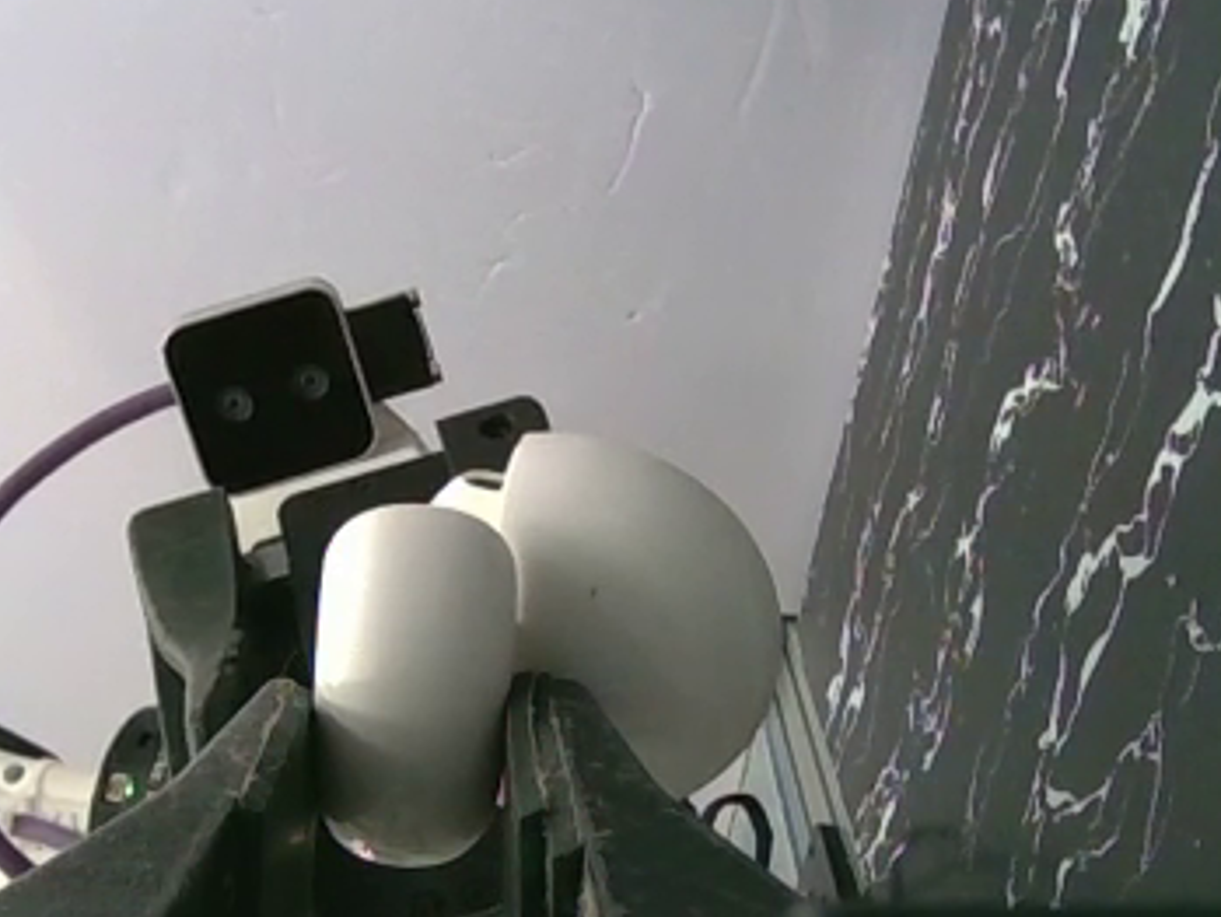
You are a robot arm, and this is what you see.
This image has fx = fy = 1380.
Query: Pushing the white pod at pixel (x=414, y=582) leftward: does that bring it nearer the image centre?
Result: no
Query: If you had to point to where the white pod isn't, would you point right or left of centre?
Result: right
